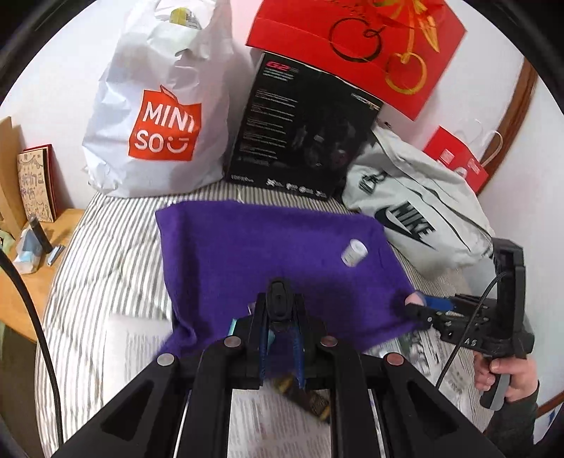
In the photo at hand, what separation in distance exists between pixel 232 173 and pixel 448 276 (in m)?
0.564

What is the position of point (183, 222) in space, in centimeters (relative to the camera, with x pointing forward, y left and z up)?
(23.9, 11.3, 2.6)

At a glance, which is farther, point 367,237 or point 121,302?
point 367,237

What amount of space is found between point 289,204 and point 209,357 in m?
0.336

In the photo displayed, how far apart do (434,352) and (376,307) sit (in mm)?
154

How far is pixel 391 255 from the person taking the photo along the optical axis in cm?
33.2

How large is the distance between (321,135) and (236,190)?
0.172 m

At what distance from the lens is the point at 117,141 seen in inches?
7.56

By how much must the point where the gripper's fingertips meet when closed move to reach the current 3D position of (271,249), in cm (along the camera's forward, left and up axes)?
(16.3, 1.0, 2.8)

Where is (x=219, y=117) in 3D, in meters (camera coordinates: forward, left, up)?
(0.231, 0.075, 0.160)

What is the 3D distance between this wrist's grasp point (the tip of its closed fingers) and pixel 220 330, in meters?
0.106

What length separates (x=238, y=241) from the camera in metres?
0.284

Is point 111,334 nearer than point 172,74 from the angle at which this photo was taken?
No

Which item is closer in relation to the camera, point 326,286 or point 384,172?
point 326,286

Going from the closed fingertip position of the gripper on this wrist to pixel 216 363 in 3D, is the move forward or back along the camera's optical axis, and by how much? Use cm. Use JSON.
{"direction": "back", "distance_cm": 6.9}

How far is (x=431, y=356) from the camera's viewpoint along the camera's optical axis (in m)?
0.255

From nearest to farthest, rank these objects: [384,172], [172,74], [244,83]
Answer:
[172,74], [244,83], [384,172]

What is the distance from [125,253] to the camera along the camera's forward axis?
220 mm

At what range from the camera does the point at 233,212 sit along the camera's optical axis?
0.923ft

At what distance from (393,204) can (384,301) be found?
0.185 meters

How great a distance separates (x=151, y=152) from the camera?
0.692 feet

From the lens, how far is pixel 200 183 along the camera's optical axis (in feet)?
1.041

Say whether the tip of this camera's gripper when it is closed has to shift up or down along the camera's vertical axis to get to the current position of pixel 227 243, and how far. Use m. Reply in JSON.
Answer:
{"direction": "up", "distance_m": 0.036}

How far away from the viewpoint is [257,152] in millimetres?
327

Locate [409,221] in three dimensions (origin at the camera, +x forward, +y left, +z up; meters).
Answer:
(0.355, -0.247, 0.043)

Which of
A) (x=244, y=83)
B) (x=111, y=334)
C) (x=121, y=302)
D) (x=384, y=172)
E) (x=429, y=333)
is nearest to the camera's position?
(x=111, y=334)

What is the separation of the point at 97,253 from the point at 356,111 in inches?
16.73
